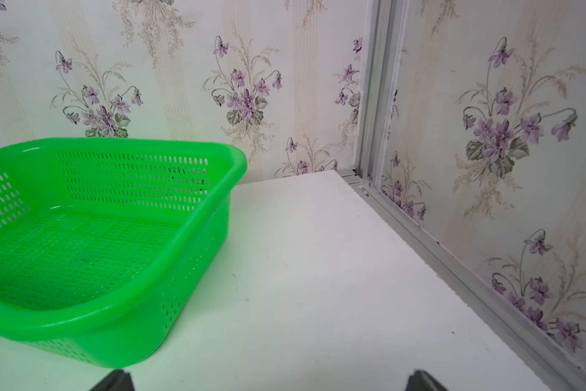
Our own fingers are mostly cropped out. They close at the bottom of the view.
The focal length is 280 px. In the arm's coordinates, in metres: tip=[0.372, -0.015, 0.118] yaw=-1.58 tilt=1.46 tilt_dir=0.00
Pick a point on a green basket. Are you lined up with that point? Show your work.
Green basket: at (54, 243)
Going straight down, the gripper lands: below the picture
Gap right in the picture ≈ -0.286 m
Gap up in the picture ≈ 0.244 m
Picture right, in the arm's axes = (cos(yaw), sin(yaw)) = (cos(-1.58), sin(-1.58)) = (-0.009, -1.000)
Picture up, in the arm's axes = (-sin(yaw), cos(yaw)) = (1.000, -0.009)
Move = gap right × picture right + gap up × picture up = -0.286 × (-0.009, -1.000) + 0.244 × (1.000, -0.009) = (0.247, 0.284) m
Goal = tip + move = (0.372, -0.015) + (0.247, 0.284) = (0.619, 0.269) m
Distance to move = √(0.247² + 0.284²) = 0.376 m
Lined up (within 0.02 m)? 0.376 ≥ 0.02, so no
